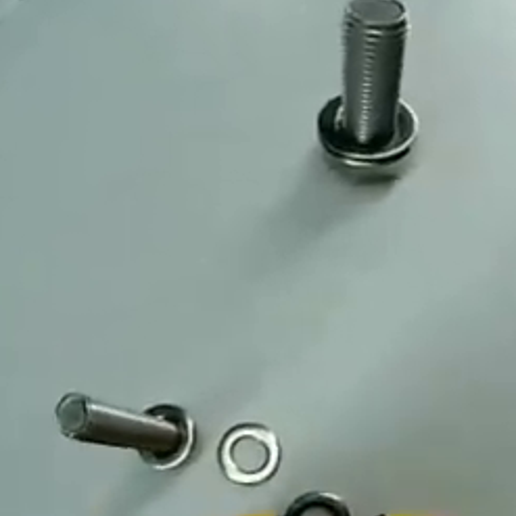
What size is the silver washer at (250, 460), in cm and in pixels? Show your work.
Real size ≈ 1.8 cm
Opposite edges: (242, 425), (256, 482)
Size in pixels = √((256 − 242)² + (482 − 425)²) = 59 px
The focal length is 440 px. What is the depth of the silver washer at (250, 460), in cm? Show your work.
Depth = focal length × real size ÷ size in pixels = 440 × 1.8 ÷ 59 = 13.4 cm
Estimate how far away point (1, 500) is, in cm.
12.2
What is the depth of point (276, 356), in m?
0.137
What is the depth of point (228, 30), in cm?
19.0
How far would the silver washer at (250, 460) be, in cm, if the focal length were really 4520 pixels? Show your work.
Depth = focal length × real size ÷ size in pixels = 4520 × 1.8 ÷ 59 = 137.9 cm
